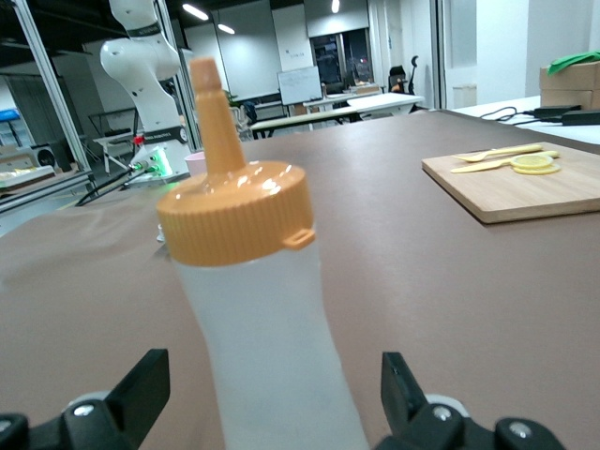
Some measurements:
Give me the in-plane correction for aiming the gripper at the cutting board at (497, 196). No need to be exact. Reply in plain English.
The planar move that aligns the end effector with the cutting board at (497, 196) is 268 millimetres right and 63 millimetres up.
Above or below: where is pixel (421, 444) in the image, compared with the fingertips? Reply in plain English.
In the image, pixel (421, 444) is below the fingertips.
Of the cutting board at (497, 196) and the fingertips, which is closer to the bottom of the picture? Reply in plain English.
The fingertips are nearer the bottom of the picture than the cutting board at (497, 196).
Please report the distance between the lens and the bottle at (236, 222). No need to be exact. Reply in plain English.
In this image, the depth of the bottle at (236, 222) is roughly 102 millimetres.
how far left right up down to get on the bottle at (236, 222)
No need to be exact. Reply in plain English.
Pointing the fingers straight at the bottle at (236, 222) calls for a shift of 8 millimetres left and 68 millimetres up.
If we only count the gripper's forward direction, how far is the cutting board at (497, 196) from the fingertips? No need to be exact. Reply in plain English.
To be level with the cutting board at (497, 196), the gripper must still advance 313 millimetres.
